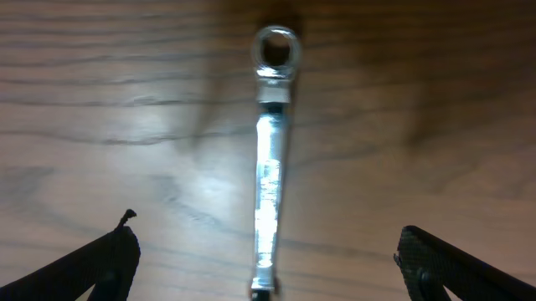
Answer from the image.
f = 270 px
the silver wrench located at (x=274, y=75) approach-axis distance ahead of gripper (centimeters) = 2.7
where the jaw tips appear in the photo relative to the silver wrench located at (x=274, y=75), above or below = below
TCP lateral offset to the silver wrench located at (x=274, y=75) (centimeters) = 0.3 right
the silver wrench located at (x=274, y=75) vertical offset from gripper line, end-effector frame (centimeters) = 5.5 up
